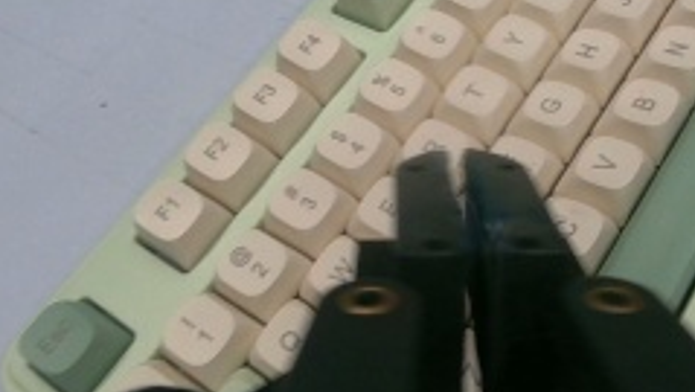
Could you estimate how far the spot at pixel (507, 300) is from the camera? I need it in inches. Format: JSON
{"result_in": 3.3}
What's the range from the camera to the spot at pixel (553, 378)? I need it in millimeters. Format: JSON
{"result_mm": 79}
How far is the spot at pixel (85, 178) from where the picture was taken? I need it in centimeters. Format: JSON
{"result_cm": 22.9}
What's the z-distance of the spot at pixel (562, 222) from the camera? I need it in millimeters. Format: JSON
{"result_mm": 133}
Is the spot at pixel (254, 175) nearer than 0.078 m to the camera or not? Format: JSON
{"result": false}
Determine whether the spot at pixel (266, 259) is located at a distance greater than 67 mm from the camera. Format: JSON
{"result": true}
